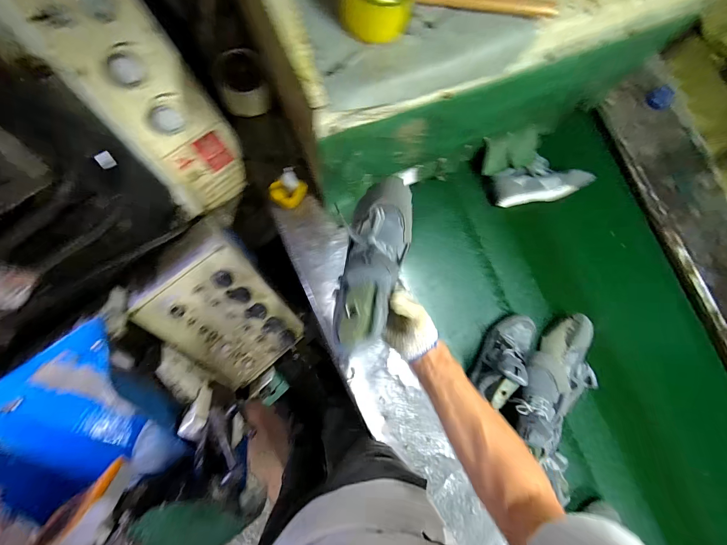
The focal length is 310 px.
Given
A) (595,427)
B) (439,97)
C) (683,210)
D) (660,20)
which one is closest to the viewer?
(439,97)

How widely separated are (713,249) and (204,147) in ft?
4.627

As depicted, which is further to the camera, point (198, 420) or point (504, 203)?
point (504, 203)

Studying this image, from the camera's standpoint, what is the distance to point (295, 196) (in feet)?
2.374

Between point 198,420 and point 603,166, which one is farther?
point 603,166

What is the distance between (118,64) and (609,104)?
1.245 metres

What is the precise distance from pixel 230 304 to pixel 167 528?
1.263 ft

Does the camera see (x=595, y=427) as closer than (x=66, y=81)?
No

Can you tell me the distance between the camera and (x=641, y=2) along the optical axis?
537mm

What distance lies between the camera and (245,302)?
2.275 feet

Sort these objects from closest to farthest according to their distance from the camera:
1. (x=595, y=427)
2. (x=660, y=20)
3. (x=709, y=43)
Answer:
1. (x=660, y=20)
2. (x=595, y=427)
3. (x=709, y=43)

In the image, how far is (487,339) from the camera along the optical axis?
0.806 meters

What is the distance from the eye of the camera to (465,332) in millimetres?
830

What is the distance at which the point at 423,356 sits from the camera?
19.22 inches

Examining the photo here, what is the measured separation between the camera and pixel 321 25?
0.463 metres

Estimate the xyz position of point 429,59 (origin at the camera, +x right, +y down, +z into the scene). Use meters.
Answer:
(0.104, -0.335, 0.481)

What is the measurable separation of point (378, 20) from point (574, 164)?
2.978 feet

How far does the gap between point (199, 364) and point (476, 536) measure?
0.753 m

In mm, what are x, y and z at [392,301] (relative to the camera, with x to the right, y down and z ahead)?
(43, 42, 450)

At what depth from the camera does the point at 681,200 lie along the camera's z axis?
917mm

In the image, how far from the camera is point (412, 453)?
28.55 inches

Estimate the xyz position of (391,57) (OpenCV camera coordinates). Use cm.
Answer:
(4.2, -32.3, 46.1)

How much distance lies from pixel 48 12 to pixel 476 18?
0.696 metres
